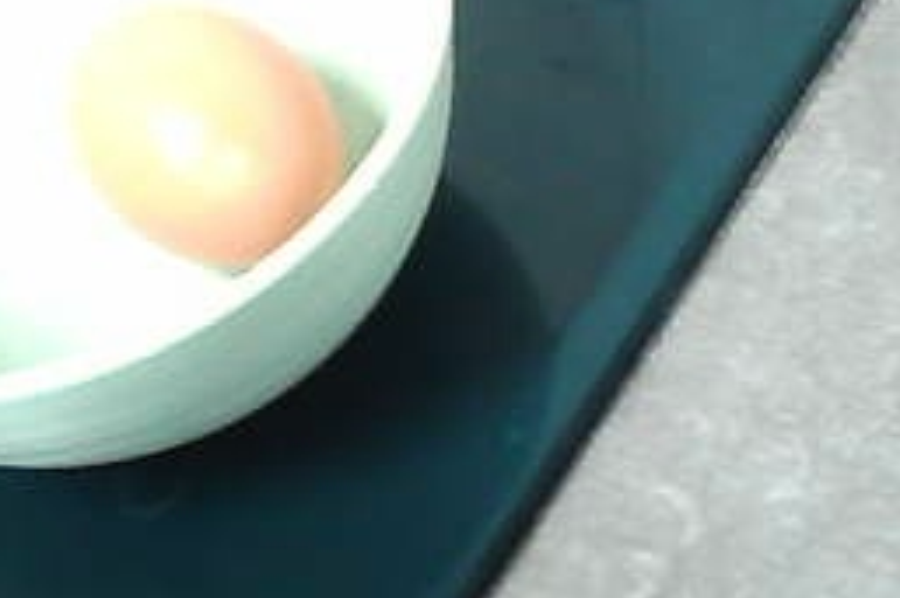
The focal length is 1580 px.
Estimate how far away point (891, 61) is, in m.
0.297
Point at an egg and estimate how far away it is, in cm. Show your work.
Location: (204, 131)
Edges: (117, 211), (283, 45)
Apparent size = √((283 - 117)² + (211 - 45)²) = 235 px
Actual size ≈ 3.9 cm
Depth = focal length × actual size / apparent size = 1580 × 3.9 / 235 = 26.2 cm
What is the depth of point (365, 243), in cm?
23.3
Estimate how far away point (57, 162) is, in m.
0.299
